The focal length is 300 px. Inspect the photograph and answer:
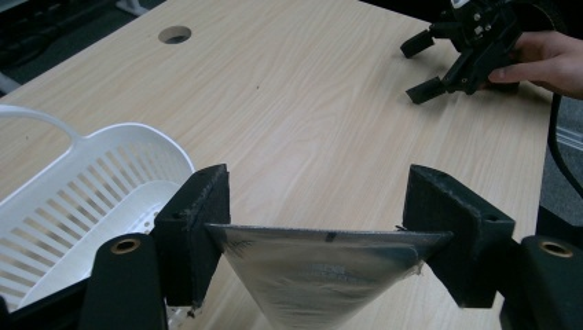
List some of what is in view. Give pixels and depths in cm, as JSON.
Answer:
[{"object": "pouch", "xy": [312, 271], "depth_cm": 7.5}, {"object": "basket", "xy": [88, 191], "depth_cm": 22.3}]

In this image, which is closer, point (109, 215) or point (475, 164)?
point (109, 215)

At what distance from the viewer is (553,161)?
113.8 cm

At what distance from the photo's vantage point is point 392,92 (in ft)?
1.288

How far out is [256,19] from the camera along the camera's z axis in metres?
0.481

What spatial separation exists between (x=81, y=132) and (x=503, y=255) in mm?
401

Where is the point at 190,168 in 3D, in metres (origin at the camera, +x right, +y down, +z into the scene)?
(-0.065, 0.003, 0.195)

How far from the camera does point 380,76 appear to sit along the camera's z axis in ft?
1.349

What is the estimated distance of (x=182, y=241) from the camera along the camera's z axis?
0.222ft

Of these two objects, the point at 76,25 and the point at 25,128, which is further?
the point at 76,25

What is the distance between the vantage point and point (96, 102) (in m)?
0.368

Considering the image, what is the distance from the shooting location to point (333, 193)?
304 millimetres

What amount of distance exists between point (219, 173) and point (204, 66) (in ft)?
1.184

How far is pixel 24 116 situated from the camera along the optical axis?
0.166 meters

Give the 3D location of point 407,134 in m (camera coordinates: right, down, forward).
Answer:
(0.139, -0.036, 0.352)

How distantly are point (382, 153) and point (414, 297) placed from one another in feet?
0.496

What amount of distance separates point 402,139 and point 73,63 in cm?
44.9

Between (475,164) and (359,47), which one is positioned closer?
(475,164)
